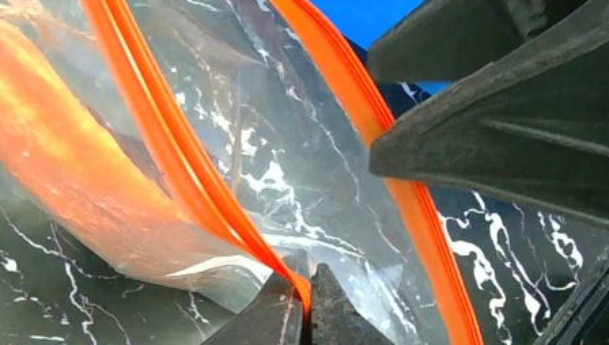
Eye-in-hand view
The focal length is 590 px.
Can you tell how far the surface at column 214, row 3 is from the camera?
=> About 42.6 cm
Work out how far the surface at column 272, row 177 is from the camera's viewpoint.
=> About 41.1 cm
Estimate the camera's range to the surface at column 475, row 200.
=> About 49.5 cm
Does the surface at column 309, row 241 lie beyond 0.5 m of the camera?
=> No
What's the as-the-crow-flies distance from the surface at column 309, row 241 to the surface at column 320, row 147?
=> About 7.2 cm
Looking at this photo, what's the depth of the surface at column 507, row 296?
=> About 48.4 cm
